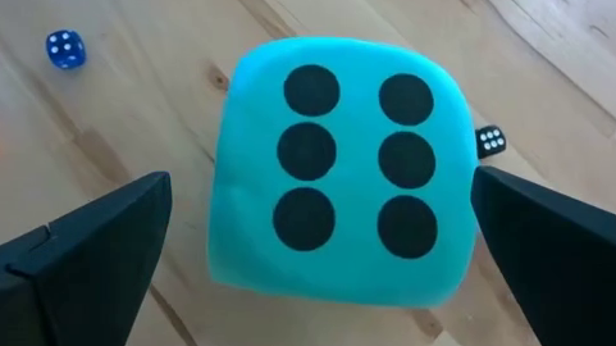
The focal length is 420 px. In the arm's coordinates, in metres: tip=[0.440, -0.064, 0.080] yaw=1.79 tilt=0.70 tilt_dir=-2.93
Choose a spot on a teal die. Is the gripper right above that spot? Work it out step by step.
Teal die: at (333, 176)
Going straight down, the gripper lands at: (330, 198)
Offset right in the picture: about 0.001 m
Offset up in the picture: about 0.006 m
Picture right, in the arm's axes = (cos(yaw), sin(yaw)) = (cos(1.79), sin(1.79)) = (-0.217, 0.976)
Picture up, in the arm's axes = (-sin(yaw), cos(yaw)) = (-0.976, -0.217)
Move = offset right * picture right + offset up * picture up = 0.001 * (-0.217, 0.976) + 0.006 * (-0.976, -0.217) = (-0.006, 0.000) m
Goal = tip + move = (0.440, -0.064) + (-0.006, 0.000) = (0.434, -0.064) m
Distance to move = sqrt((-0.006)^2 + 0.000^2) = 0.006 m
Lined up (within 0.02 m)? 0.006 < 0.02, so yes
